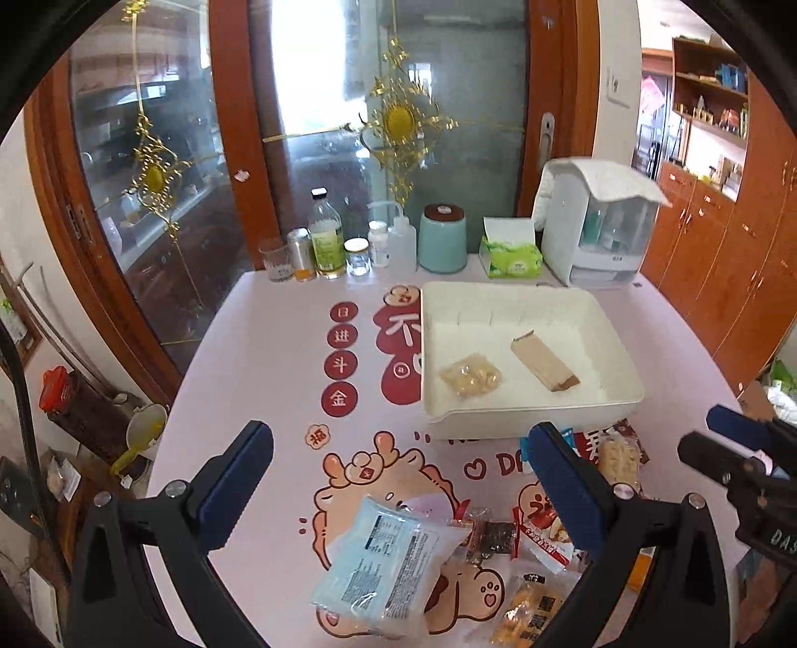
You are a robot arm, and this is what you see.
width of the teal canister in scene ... 10.2 cm
